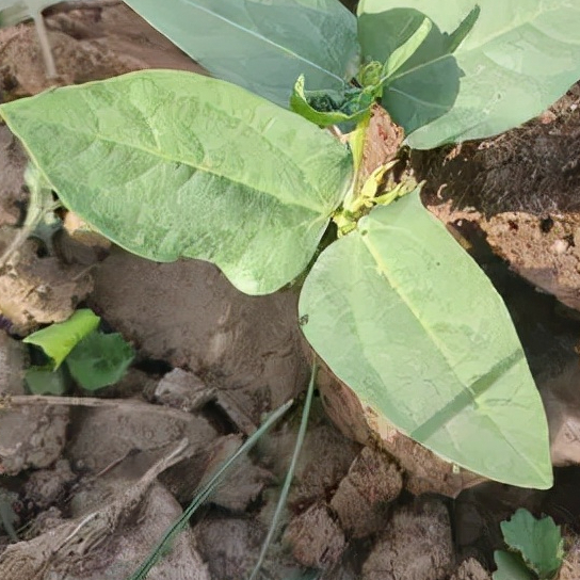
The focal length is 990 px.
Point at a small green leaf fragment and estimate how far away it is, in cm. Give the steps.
Location: (64, 335)
Edge pixels: (39, 348), (97, 316)
Apparent size = sqrt((97 - 39)^2 + (348 - 316)^2) = 66 px
True size: about 1.5 cm
Depth = focal length * true size / apparent size = 990 * 1.5 / 66 = 22.5 cm
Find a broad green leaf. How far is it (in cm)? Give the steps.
Location: (189, 170)
Edge pixels: (0, 109), (329, 214)
Apparent size = sqrt((329 - 0)^2 + (214 - 109)^2) = 345 px
True size: about 6.5 cm
Depth = focal length * true size / apparent size = 990 * 6.5 / 345 = 18.7 cm
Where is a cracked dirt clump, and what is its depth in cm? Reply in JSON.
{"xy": [19, 286], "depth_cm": 22.6}
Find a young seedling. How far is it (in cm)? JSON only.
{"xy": [305, 181], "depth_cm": 20.0}
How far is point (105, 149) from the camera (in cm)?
17.7
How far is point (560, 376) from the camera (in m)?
0.235
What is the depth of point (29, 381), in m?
0.224
